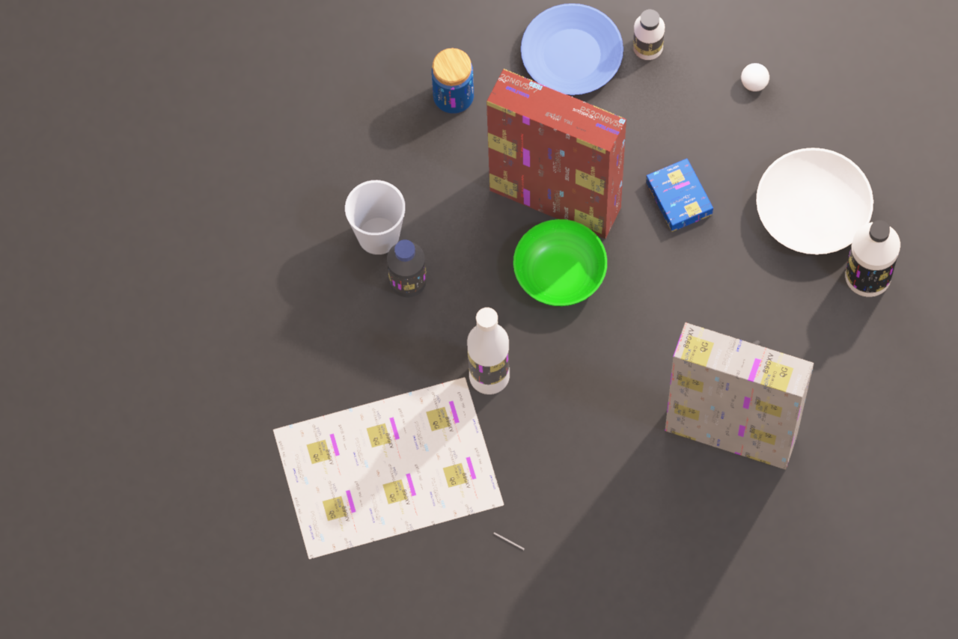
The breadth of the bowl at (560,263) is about 0.14 meters.
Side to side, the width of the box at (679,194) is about 0.07 meters.
